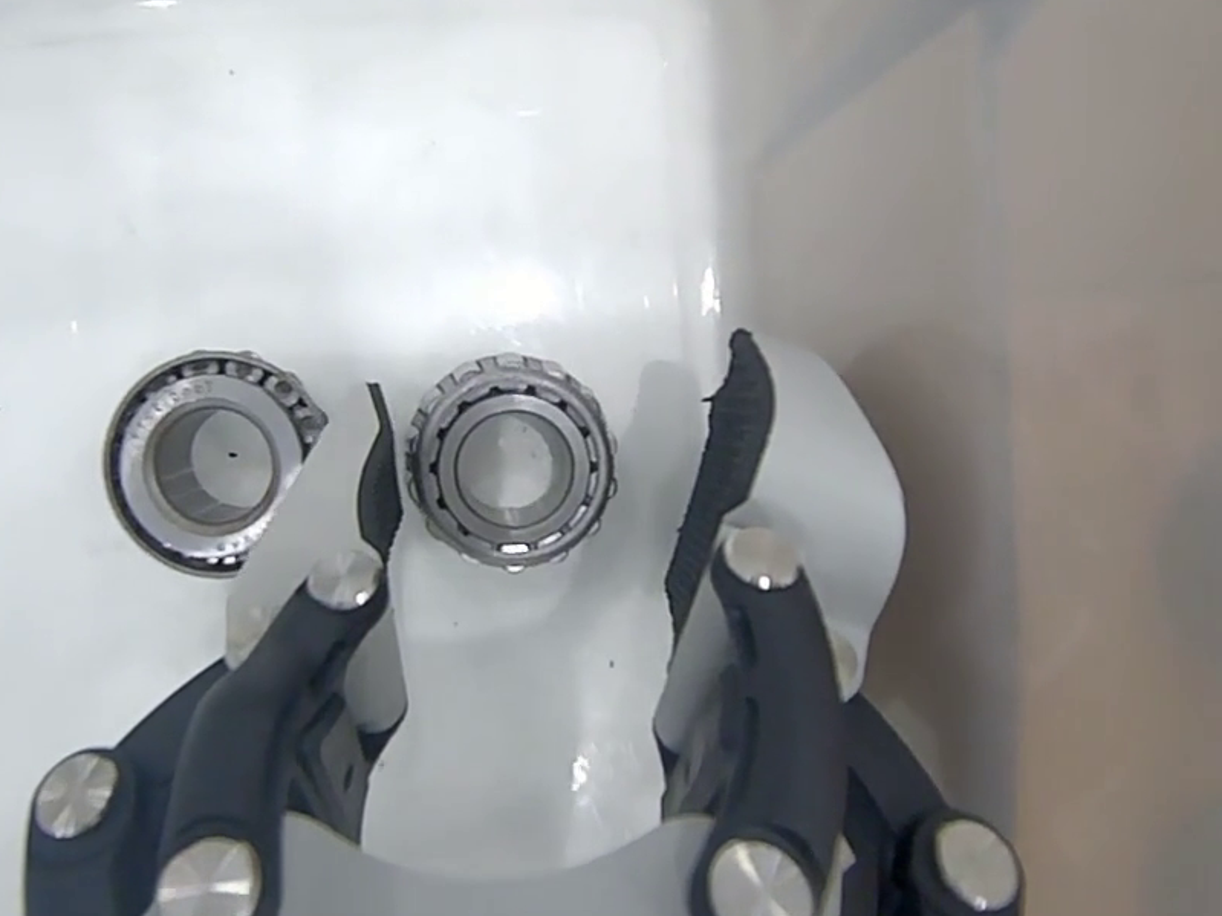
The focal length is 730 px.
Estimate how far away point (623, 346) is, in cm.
13.6
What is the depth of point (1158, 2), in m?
0.05
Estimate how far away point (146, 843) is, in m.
0.07
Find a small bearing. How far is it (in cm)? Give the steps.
Pixel: (513, 454)
Opposite edges: (435, 386), (585, 536)
Size in pixels = √((585 - 435)² + (536 - 386)²) = 212 px
True size ≈ 3.6 cm
Distance from the camera = focal length × true size / size in pixels = 730 × 3.6 / 212 = 12.4 cm
